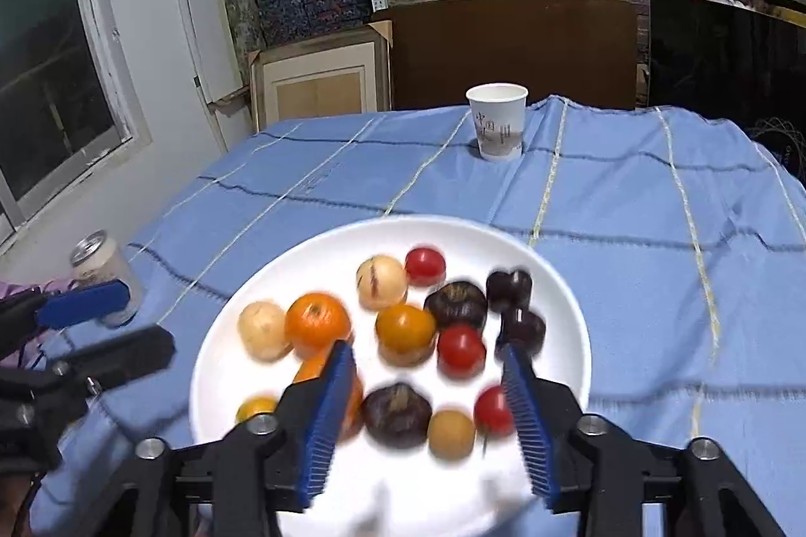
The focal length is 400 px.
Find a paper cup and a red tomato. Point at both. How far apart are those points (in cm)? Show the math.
Paper cup: pixel (496, 104), depth: about 42.1 cm
Red tomato: pixel (460, 346), depth: about 22.9 cm
Difference across the image: about 23.0 cm
Depth difference = 42.1 - 22.9 = 19.2 cm
Total distance = sqrt(difference across the image^2 + depth difference^2) = sqrt(23.0^2 + 19.2^2) = 30.0 cm
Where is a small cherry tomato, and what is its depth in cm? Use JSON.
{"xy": [493, 416], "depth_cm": 19.5}
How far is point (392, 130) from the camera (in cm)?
60.2
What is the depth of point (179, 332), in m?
0.313
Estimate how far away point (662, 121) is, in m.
0.492
